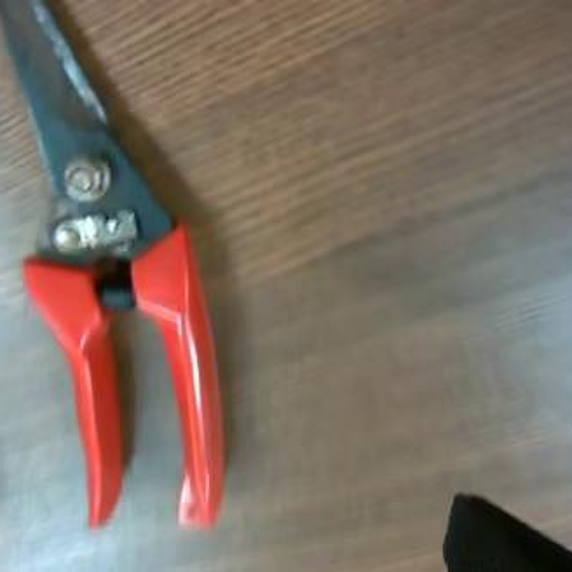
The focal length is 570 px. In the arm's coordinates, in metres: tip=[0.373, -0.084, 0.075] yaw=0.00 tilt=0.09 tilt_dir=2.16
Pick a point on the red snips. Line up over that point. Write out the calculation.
Red snips: pixel (77, 323)
Going straight down, the gripper lands at: (227, 326)
Offset right in the image ≈ -0.043 m
Offset up in the image ≈ 0.005 m
Image right, in the arm's axes = (cos(yaw), sin(yaw)) = (cos(0.00), sin(0.00)) = (1.000, 0.000)
Image up, in the arm's axes = (-sin(yaw), cos(yaw)) = (0.000, 1.000)
Move = offset right * image right + offset up * image up = -0.043 * (1.000, 0.000) + 0.005 * (0.000, 1.000) = (-0.043, 0.005) m
New position = tip + move = (0.373, -0.084) + (-0.043, 0.005) = (0.330, -0.079) m
Length of the move = sqrt((-0.043)^2 + 0.005^2) = 0.043 m
Lined up to begin with (within 0.02 m)? 0.043 >= 0.02, so no
